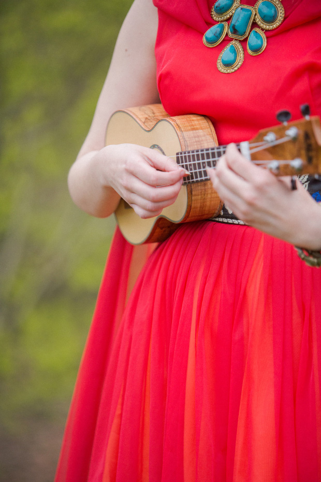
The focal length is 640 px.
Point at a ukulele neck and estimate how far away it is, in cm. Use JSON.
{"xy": [205, 160], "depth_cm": 81.4}
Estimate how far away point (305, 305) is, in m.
0.749
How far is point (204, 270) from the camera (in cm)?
83.0
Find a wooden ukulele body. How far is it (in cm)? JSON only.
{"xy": [169, 144], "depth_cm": 91.3}
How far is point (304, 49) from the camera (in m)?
0.777
